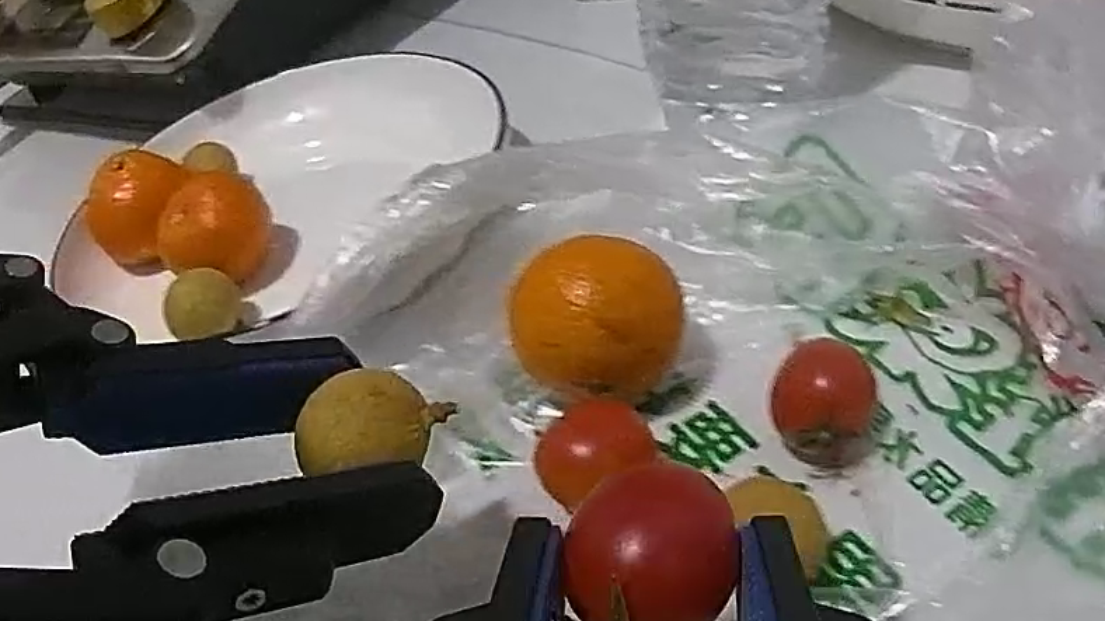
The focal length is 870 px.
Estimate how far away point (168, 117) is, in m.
0.39
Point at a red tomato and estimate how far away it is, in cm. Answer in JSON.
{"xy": [655, 533], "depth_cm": 11.2}
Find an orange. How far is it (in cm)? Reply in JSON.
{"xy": [592, 304], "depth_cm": 20.3}
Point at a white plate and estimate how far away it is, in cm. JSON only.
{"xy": [327, 140], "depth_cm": 33.7}
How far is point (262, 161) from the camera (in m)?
0.33
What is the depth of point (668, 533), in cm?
11.2
